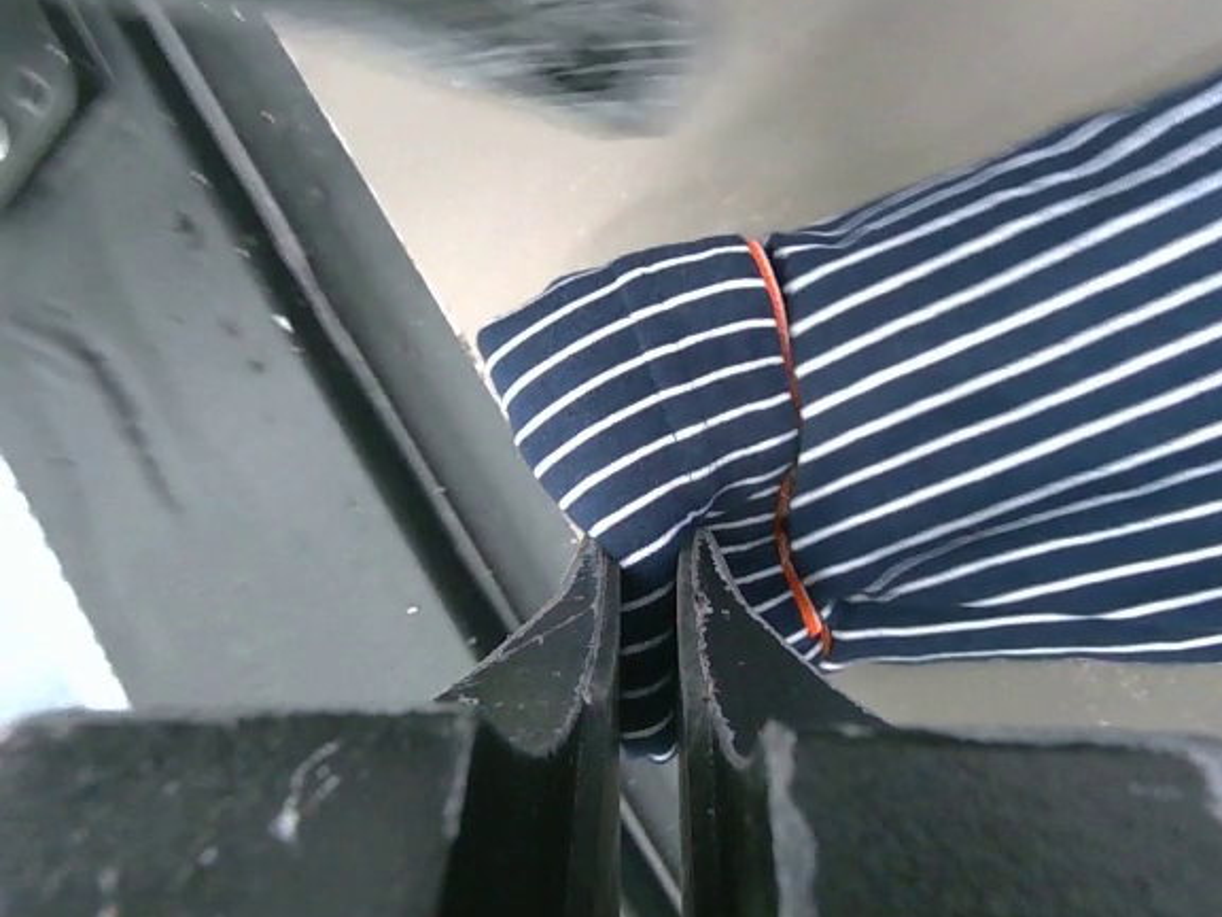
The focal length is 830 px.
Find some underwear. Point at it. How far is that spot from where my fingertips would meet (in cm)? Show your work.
Where the fingertips would meet: pixel (657, 549), depth ≈ 14.9 cm
Underwear: pixel (1019, 366), depth ≈ 13.3 cm
Forward = object depth - fingertip depth = 13.3 - 14.9 = -1.6 cm
Right of the fingertips ≈ 5.8 cm
Down from the fingertips ≈ -3.1 cm
Distance = sqrt(forward^2 + right^2 + down^2) = sqrt((-1.6)^2 + 5.8^2 + (-3.1)^2) = 6.8 cm
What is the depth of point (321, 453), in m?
0.206
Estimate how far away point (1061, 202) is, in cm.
13.2
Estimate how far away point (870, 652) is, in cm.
14.7
